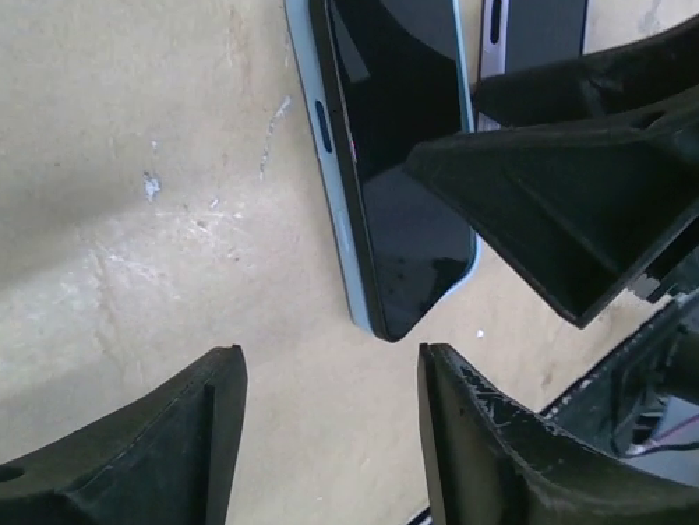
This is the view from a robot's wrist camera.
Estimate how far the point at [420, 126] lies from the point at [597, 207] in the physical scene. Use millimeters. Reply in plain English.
The actual distance between the point at [597, 207] and the point at [420, 126] is close to 83 millimetres.
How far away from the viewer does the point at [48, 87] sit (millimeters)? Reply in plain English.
The point at [48, 87] is at a depth of 156 millimetres.
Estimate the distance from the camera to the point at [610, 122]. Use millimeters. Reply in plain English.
From where the picture was taken, the point at [610, 122] is about 164 millimetres away.
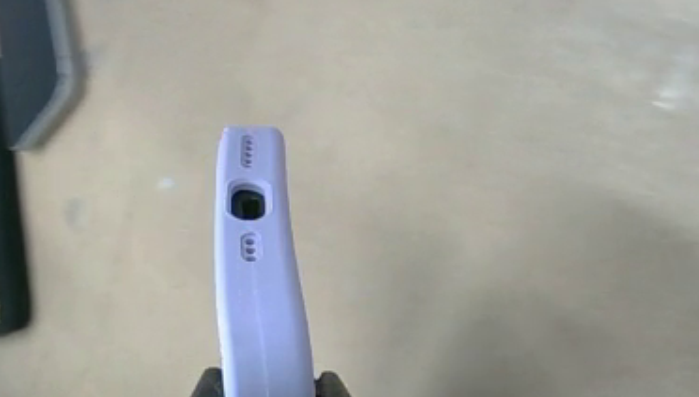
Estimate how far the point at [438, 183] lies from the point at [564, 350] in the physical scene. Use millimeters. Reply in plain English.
The actual distance between the point at [564, 350] and the point at [438, 183] is close to 56 millimetres.
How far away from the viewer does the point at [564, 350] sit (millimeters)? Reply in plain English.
The point at [564, 350] is at a depth of 192 millimetres.
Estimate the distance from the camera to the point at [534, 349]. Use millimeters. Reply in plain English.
From where the picture was taken, the point at [534, 349] is about 197 millimetres away.
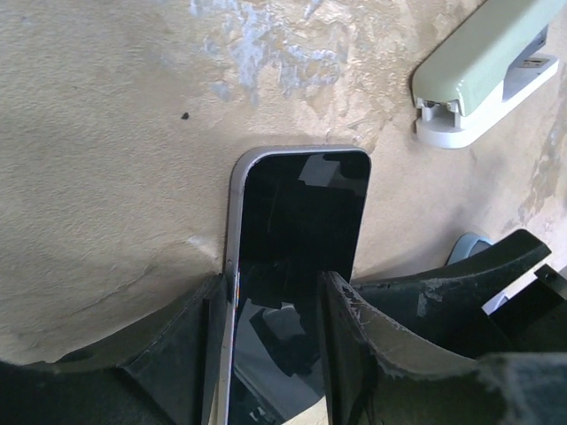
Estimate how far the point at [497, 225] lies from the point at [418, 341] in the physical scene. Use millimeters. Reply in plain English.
The actual distance between the point at [418, 341] and the point at [497, 225] is close to 288 millimetres.
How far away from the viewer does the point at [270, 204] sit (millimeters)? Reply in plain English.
The point at [270, 204] is at a depth of 144 millimetres.
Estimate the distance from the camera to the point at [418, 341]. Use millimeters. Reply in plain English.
From where the picture was taken, the point at [418, 341] is about 81 millimetres away.
